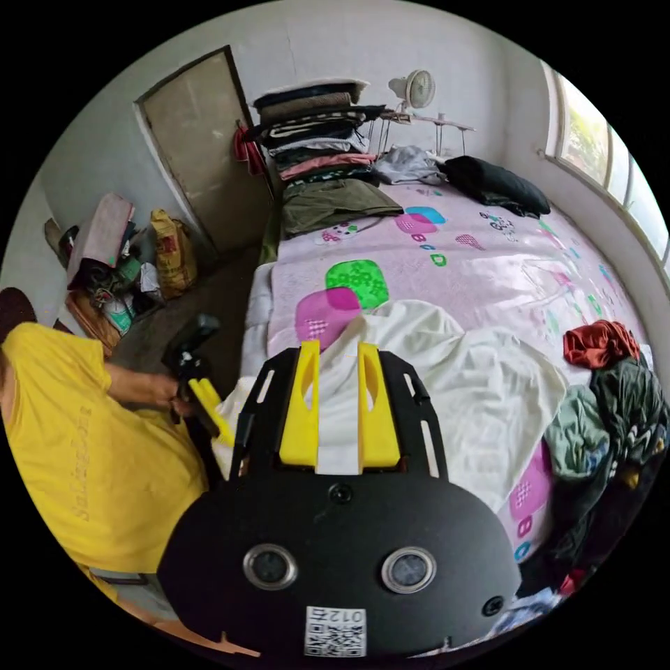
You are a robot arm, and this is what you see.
Prompt: From where this photo was taken, how far away is the point at [412, 276]? (Unit: centimeters) Say it as you would aloud.
Response: thirty-eight centimetres

Prompt: Would the point at [493, 294] be more than 20 centimetres from the camera in this shot?
Response: yes

Prompt: Which has more distance from the camera: the point at [499, 282] or the point at [291, 222]?
Response: the point at [291, 222]

Prompt: Along the viewing direction, how far away is the point at [407, 347]? (Unit: centimeters) Say it as you would aloud.
Response: thirty centimetres

Prompt: Tell me the distance from the viewpoint to the point at [256, 347]. (Unit: centimeters) Say it as you would aloud.
Response: thirty-four centimetres

Prompt: What's the camera's distance to the point at [160, 340]? (Unit: centimeters) Say it as you would aloud.
Response: one hundred forty-one centimetres

